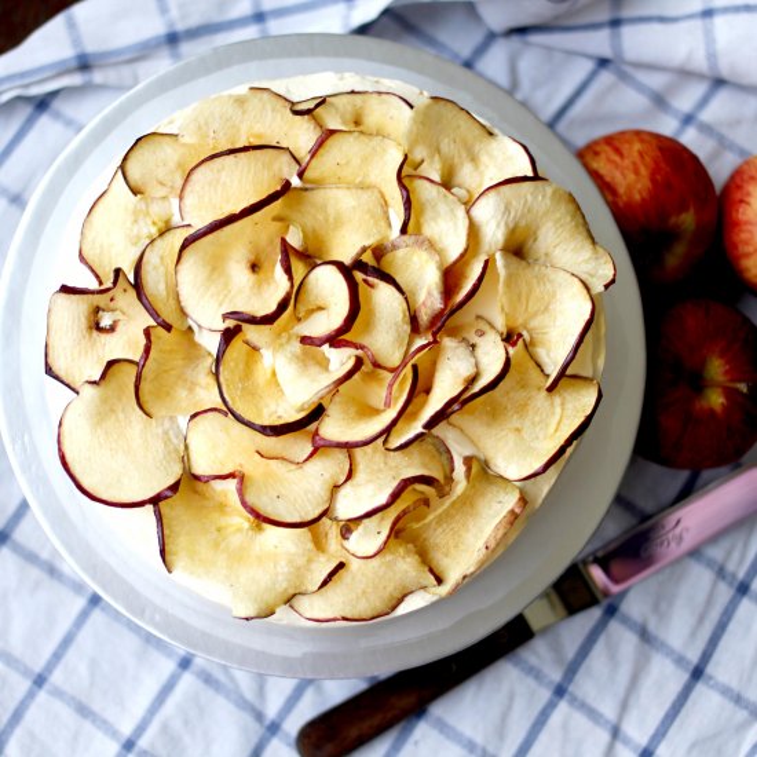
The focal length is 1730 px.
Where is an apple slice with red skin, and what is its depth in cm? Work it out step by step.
Pixel: (237, 551)
Opposite edges: (154, 511), (317, 589)
Size in pixels = sqrt((317 - 154)**2 + (589 - 511)**2) = 181 px
Actual size ~ 7.1 cm
Depth = focal length * actual size / size in pixels = 1730 * 7.1 / 181 = 67.9 cm
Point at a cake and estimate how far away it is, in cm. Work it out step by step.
Pixel: (326, 347)
Opposite edges: (103, 508), (549, 182)
Size in pixels = sqrt((549 - 103)**2 + (508 - 182)**2) = 552 px
Actual size ~ 21.6 cm
Depth = focal length * actual size / size in pixels = 1730 * 21.6 / 552 = 67.7 cm
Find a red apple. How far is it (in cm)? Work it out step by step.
Pixel: (655, 200)
Opposite edges: (618, 132), (692, 267)
Size in pixels = sqrt((692 - 618)**2 + (267 - 132)**2) = 154 px
Actual size ~ 7.4 cm
Depth = focal length * actual size / size in pixels = 1730 * 7.4 / 154 = 83.1 cm
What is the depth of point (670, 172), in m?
0.829
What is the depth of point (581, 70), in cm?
88.3
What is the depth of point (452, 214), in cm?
67.5
